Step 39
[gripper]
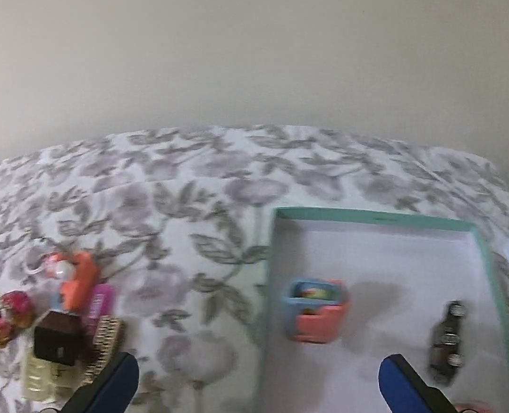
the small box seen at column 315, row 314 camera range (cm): 17.6
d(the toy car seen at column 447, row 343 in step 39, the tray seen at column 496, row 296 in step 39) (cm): 9.5
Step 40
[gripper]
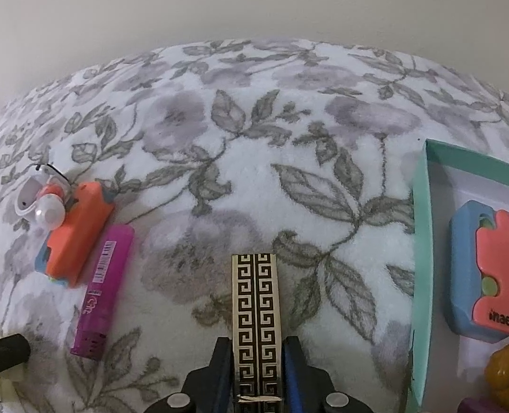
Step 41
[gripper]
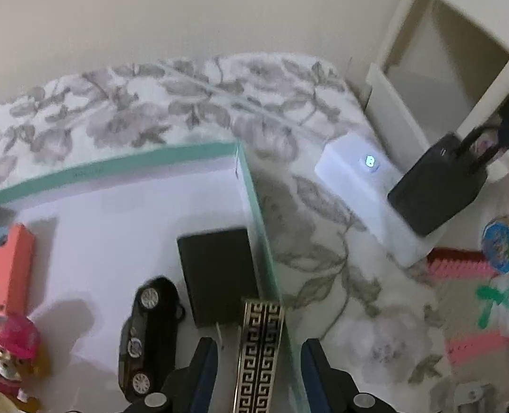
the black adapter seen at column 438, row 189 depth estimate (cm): 15.8
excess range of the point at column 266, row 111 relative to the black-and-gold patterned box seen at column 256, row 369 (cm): 15.5
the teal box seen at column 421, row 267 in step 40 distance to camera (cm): 11.4
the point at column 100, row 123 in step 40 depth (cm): 25.8
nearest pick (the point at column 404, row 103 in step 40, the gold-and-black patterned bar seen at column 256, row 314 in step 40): gold-and-black patterned bar seen at column 256, row 314 in step 40
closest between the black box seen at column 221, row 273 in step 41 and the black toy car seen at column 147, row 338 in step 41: black toy car
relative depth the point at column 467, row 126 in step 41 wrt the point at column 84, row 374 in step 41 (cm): 9.1
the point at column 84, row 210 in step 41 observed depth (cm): 19.8
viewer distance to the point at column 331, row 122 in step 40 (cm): 20.3
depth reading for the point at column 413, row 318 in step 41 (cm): 18.6
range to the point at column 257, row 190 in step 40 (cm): 17.4
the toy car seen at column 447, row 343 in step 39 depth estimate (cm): 17.1
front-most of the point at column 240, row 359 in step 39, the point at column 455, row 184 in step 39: point at column 240, row 359 in step 39
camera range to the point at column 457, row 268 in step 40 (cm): 11.0
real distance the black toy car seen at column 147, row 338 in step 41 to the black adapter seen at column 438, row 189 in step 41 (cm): 19.0
